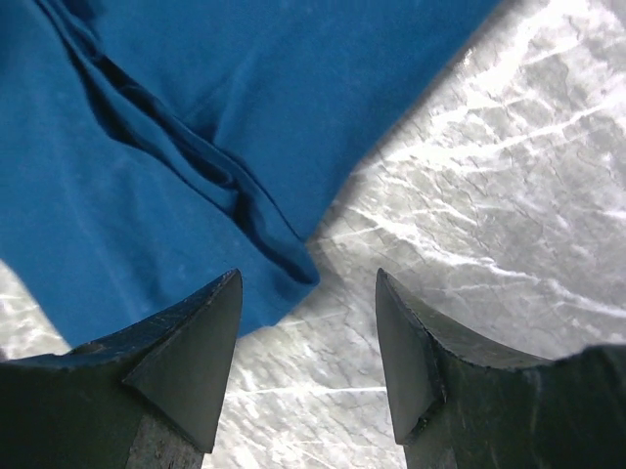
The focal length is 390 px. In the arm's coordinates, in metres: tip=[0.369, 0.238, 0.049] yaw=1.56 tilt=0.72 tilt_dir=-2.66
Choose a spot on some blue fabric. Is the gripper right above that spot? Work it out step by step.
Blue fabric: pixel (183, 137)
Where the gripper would land: (337, 255)
Error right in the picture: about -0.069 m
Error up in the picture: about 0.053 m
Picture right, in the arm's axes = (cos(yaw), sin(yaw)) = (cos(1.56), sin(1.56)) = (0.011, 1.000)
Picture up, in the arm's axes = (-sin(yaw), cos(yaw)) = (-1.000, 0.011)
Move = error right * picture right + error up * picture up = -0.069 * (0.011, 1.000) + 0.053 * (-1.000, 0.011) = (-0.054, -0.068) m
Target = tip + move = (0.369, 0.238) + (-0.054, -0.068) = (0.315, 0.170) m
Distance to move = sqrt((-0.054)^2 + (-0.068)^2) = 0.087 m
Lined up (within 0.02 m)? 0.087 >= 0.02, so no
